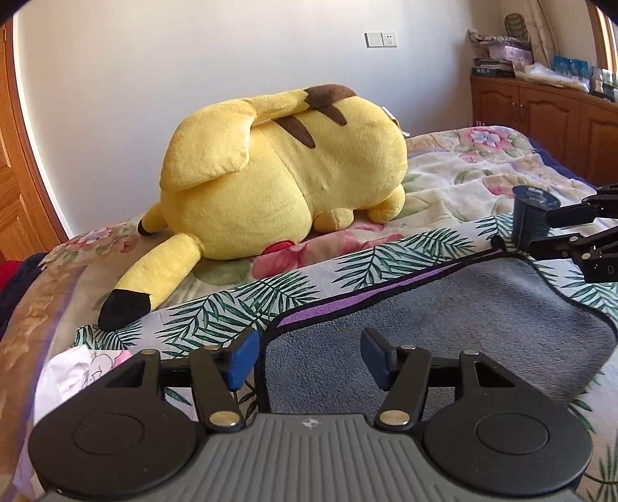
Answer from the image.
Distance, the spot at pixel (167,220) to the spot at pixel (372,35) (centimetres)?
136.7 centimetres
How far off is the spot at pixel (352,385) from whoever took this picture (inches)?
7.2 inches
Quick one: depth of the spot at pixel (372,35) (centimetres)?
104.4 centimetres
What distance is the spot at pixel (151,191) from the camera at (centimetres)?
125.0 centimetres
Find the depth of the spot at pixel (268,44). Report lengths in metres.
1.000 metres
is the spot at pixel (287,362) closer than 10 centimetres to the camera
No
